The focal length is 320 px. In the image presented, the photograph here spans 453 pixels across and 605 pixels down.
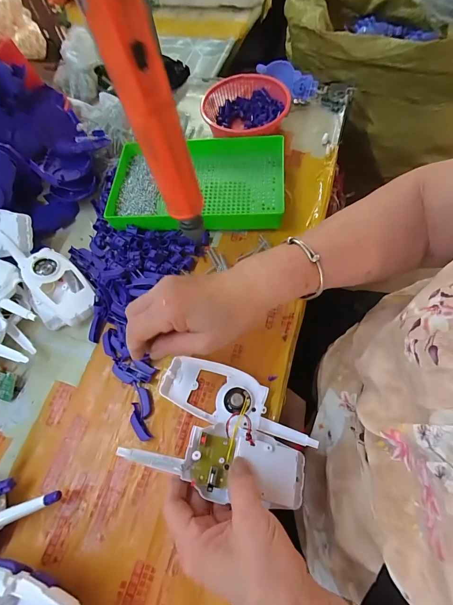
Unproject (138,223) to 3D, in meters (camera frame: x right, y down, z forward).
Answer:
(-0.121, -0.108, 0.435)

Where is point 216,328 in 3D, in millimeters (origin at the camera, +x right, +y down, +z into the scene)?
(-8, 22, 267)

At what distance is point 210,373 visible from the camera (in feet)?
1.183

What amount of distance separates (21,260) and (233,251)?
0.898 ft

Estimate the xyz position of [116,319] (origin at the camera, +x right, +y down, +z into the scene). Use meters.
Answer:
(-0.137, 0.021, 0.393)

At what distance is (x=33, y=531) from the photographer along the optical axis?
312 millimetres

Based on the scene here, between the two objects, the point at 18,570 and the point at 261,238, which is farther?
the point at 261,238

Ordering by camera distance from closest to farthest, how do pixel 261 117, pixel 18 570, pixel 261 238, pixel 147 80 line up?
pixel 147 80 → pixel 18 570 → pixel 261 238 → pixel 261 117

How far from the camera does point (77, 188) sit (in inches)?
18.73

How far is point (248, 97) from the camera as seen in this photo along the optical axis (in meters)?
0.548

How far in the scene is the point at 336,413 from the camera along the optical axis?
1.084 feet

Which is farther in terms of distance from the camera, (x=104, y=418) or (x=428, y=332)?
(x=104, y=418)

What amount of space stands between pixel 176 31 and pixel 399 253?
0.883 m

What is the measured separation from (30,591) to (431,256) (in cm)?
46.6

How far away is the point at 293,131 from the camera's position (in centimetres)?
51.8

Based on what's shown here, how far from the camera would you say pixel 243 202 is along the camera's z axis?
451 millimetres

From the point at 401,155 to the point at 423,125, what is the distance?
5.4cm

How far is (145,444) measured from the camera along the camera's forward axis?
1.094 ft

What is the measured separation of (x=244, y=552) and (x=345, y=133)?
2.070 feet

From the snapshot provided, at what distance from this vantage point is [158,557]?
0.958 ft

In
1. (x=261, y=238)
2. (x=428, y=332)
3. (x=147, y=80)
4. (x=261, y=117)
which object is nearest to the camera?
(x=147, y=80)

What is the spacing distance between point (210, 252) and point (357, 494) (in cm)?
31.4

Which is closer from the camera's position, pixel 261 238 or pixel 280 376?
pixel 280 376
